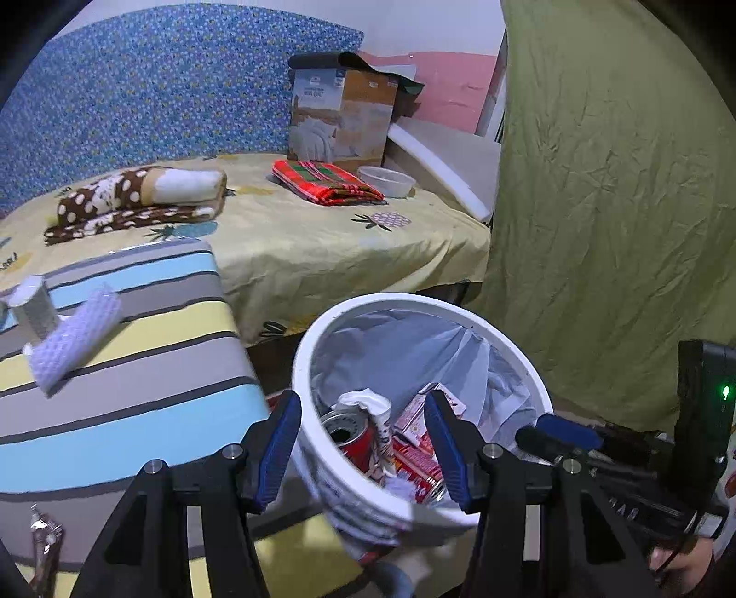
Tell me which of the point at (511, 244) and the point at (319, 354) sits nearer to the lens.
the point at (319, 354)
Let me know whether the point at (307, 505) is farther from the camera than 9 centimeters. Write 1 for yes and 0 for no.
1
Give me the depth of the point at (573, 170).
about 63.1 centimeters
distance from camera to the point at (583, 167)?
about 60.4 centimeters
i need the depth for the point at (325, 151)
about 101.7 centimeters
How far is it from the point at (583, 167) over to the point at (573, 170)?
about 3.8 centimeters
